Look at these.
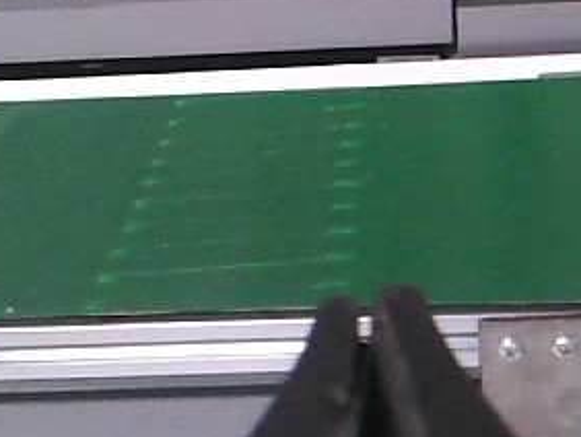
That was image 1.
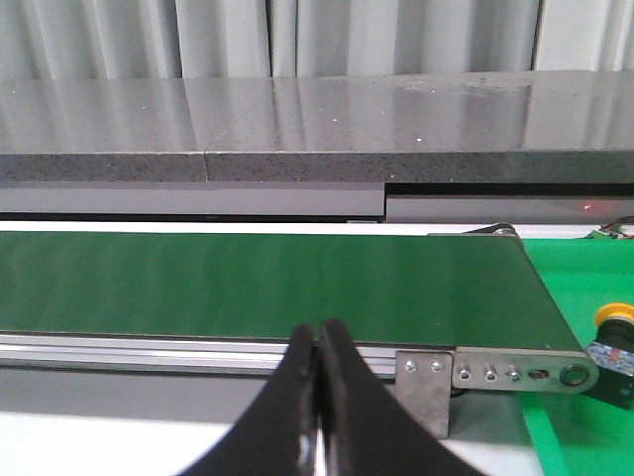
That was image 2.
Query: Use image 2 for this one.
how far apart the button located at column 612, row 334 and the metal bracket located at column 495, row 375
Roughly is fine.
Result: about 0.13 meters
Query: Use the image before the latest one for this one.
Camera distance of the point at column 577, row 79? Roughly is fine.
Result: about 0.41 meters
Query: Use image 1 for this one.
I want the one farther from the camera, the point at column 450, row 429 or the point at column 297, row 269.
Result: the point at column 297, row 269
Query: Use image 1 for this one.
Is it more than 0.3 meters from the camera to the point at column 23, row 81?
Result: yes
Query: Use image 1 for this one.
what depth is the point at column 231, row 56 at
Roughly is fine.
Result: about 0.62 meters
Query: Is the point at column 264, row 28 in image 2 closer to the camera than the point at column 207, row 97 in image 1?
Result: no
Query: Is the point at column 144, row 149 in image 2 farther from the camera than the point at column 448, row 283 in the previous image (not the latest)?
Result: yes
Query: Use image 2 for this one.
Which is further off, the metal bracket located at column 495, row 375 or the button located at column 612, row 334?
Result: the button
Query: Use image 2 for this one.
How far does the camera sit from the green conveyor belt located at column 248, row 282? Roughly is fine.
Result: about 0.36 meters
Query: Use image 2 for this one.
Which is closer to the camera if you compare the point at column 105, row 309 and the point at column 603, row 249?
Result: the point at column 105, row 309
